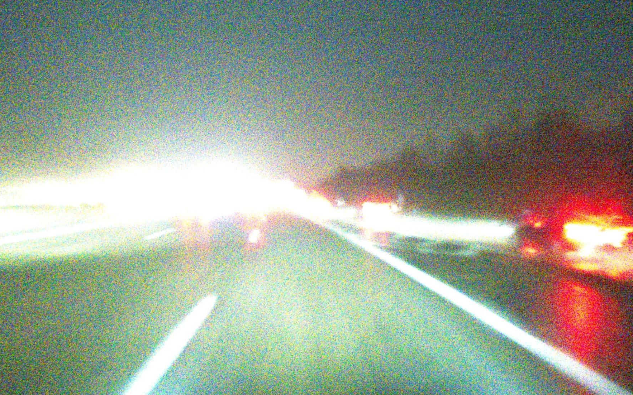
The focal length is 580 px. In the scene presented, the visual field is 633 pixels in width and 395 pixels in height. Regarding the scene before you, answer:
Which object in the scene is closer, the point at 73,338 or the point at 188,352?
the point at 188,352

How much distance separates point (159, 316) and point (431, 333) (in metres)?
3.39

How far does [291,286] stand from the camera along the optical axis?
1008 centimetres

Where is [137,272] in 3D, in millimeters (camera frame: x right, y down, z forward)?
(-3533, 1411, 11423)

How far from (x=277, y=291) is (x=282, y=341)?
339 centimetres

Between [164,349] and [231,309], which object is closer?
[164,349]

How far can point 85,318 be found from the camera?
24.1ft

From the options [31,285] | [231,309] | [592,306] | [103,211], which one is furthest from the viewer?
[103,211]

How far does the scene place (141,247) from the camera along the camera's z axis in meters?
17.8

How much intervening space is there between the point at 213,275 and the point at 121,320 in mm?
4135

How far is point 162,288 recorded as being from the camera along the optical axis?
9795 millimetres

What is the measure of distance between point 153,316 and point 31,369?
2.36 metres

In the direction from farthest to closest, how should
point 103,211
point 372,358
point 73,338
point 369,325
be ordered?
1. point 103,211
2. point 369,325
3. point 73,338
4. point 372,358

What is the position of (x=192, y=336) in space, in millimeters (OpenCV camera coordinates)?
(-1404, 1496, 6541)

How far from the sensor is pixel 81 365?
17.4 ft

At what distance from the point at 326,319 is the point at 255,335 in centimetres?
119

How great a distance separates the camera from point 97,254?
596 inches

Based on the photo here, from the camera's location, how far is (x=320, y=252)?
52.5 ft

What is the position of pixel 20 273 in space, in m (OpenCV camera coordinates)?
(-5.74, 1.41, 11.24)

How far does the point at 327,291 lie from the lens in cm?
949

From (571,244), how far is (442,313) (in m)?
13.2

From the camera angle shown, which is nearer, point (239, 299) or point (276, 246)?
point (239, 299)

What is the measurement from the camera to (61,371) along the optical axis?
16.9ft
